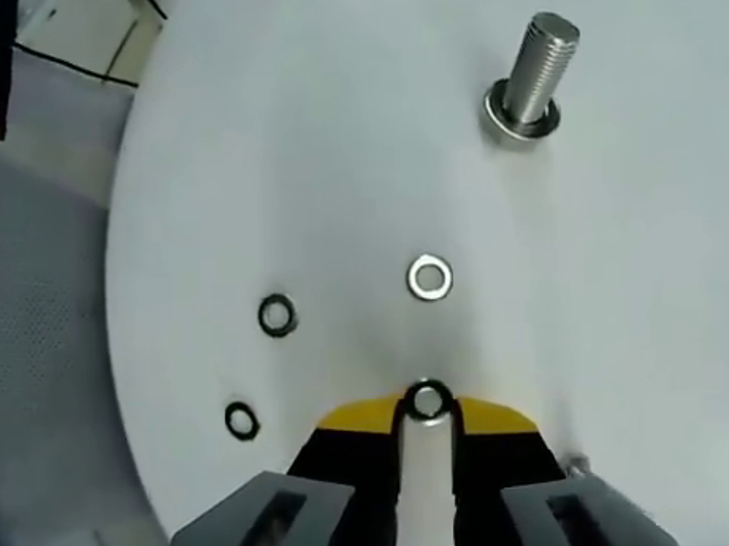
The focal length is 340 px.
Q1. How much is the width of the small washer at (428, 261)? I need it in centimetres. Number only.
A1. 2

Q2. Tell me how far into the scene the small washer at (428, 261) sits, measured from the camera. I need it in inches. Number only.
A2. 5

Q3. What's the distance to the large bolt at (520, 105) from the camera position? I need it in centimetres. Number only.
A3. 12

